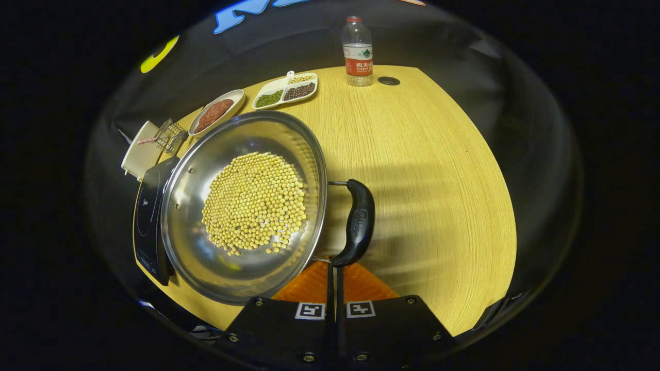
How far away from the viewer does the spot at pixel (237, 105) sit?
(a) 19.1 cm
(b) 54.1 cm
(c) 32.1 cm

(c) 32.1 cm

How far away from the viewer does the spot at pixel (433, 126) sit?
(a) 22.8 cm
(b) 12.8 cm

(a) 22.8 cm

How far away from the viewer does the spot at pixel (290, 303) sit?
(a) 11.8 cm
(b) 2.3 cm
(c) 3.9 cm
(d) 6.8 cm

(d) 6.8 cm

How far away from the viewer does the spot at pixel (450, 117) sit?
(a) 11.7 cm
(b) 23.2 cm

(b) 23.2 cm

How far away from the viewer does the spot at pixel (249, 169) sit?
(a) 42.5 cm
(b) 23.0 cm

(b) 23.0 cm

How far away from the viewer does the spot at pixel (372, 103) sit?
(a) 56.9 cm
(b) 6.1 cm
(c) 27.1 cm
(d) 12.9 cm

(c) 27.1 cm

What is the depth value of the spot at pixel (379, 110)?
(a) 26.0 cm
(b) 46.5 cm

(a) 26.0 cm

